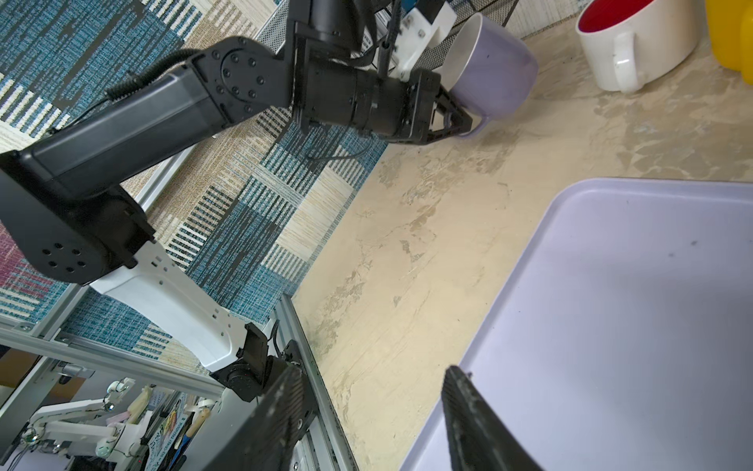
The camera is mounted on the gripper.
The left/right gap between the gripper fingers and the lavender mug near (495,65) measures 14 cm to the right.
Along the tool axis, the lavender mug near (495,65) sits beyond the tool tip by 27 cm.
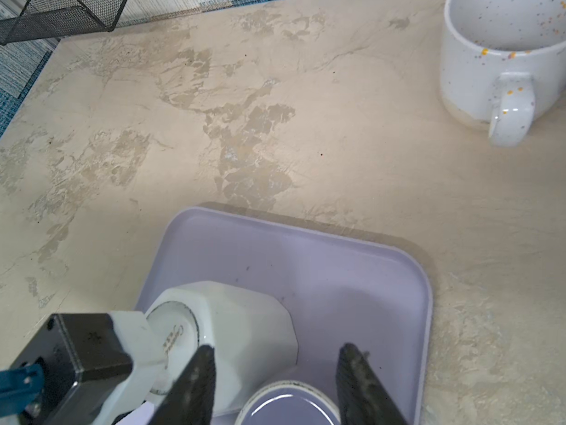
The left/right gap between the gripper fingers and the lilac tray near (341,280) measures 6 cm to the right.
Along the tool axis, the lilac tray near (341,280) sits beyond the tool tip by 14 cm.
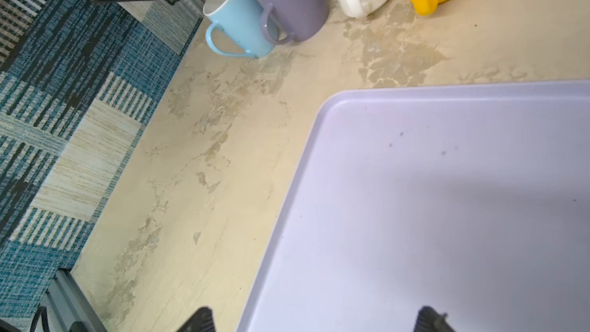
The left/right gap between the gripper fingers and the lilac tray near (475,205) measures 13 cm to the right.
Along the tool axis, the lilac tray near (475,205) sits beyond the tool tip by 12 cm.
